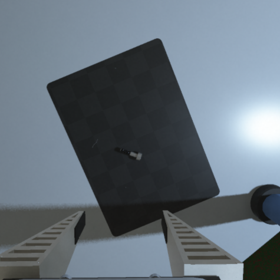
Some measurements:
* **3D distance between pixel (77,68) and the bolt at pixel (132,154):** 22.3 cm
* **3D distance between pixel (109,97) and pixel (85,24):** 16.2 cm
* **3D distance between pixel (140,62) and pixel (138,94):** 6.9 cm
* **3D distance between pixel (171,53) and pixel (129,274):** 52.4 cm
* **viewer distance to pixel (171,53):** 40.5 cm
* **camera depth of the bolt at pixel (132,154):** 41.2 cm
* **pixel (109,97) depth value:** 41.1 cm
